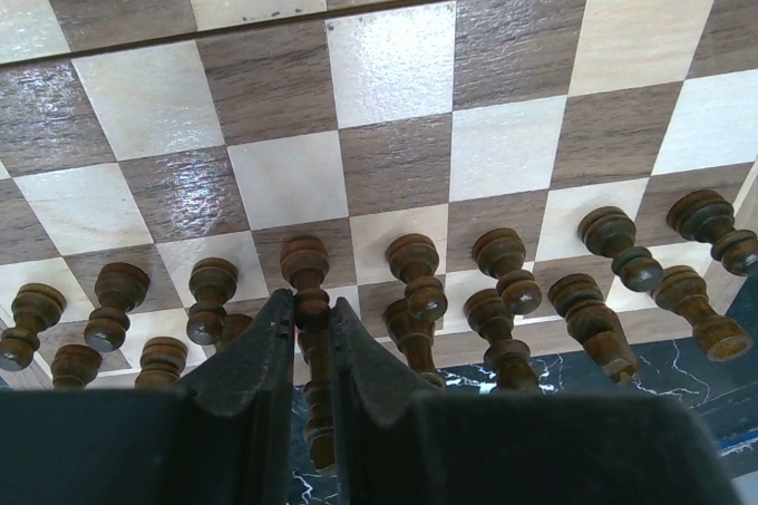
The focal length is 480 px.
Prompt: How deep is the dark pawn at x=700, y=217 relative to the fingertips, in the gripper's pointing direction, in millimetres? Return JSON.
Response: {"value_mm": 17}

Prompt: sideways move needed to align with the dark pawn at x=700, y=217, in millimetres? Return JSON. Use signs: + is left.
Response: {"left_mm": -119}

